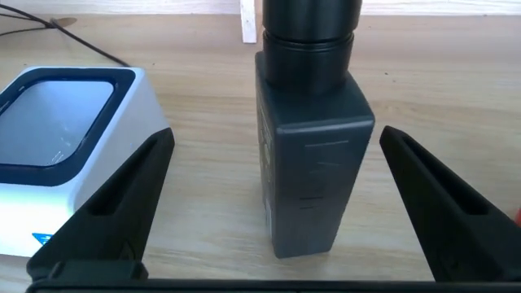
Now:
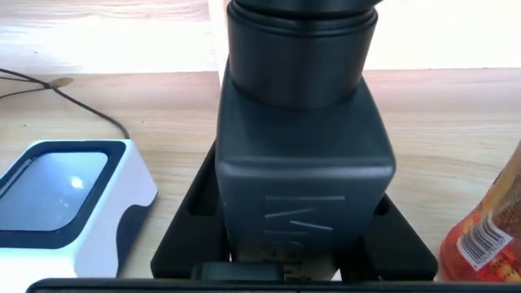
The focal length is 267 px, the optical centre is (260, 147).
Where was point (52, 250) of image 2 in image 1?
[48, 187]
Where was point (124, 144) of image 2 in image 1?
[132, 72]
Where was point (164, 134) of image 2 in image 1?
[178, 77]
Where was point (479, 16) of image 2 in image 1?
out of view
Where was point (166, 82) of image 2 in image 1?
[179, 24]
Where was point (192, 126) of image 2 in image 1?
[209, 69]
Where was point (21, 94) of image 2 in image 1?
[22, 32]
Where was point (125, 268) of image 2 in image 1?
hidden
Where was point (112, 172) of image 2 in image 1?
[119, 104]
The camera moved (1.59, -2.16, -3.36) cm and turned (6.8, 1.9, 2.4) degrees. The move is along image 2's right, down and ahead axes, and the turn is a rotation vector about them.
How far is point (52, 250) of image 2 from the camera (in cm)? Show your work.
Match in image 1: (48, 187)
Lens distortion: small
With the camera's turn undone = (48, 187) rotated by (-6.8, -1.9, -2.4) degrees = (30, 231)
Parallax in x = 30 - 52 = -22 px
Pixels from centre = 30 - 260 = -230 px
Depth = (focal length · move right - pixels from centre · move ahead) / parallax = (267 · 1.59 - (-230) · (-3.36)) / (-22) = (424.53 - 772.8) / (-22) = -348.27 / (-22) = 15.8 cm
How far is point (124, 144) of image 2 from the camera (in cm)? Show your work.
Match in image 1: (132, 72)
Lens distortion: small
With the camera's turn undone = (132, 72) rotated by (-6.8, -1.9, -2.4) degrees = (122, 110)
Parallax in y = 110 - 144 = -34 px
Pixels from centre = 110 - 147 = -37 px
Depth = (focal length · move down - pixels from centre · move ahead) / parallax = (267 · (-2.16) - (-37) · (-3.36)) / (-34) = (-576.72 - 124.32) / (-34) = -701.04 / (-34) = 20.6 cm
